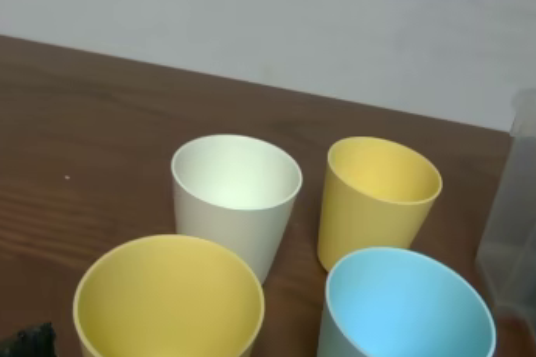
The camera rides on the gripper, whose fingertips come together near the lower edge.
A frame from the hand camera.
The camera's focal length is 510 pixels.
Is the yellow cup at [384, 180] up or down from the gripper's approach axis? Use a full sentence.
To aim directly at the yellow cup at [384, 180], the end effector must shift, in its own frame, down.

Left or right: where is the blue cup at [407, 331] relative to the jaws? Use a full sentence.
To grasp the blue cup at [407, 331], the jaws have to slide right.

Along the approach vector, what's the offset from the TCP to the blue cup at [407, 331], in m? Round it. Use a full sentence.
Depth-wise, along the approach, the blue cup at [407, 331] lies in front of the fingers by 0.13 metres.

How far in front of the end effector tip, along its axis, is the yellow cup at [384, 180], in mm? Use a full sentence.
Moving straight along its axis, the tool tip reaches the level of the yellow cup at [384, 180] after 253 millimetres.

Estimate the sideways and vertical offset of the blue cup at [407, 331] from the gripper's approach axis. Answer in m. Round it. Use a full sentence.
To line the gripper up with the blue cup at [407, 331] in its own frame, it should move 0.06 metres right and 0.12 metres down.

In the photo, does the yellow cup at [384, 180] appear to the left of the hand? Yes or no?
No.

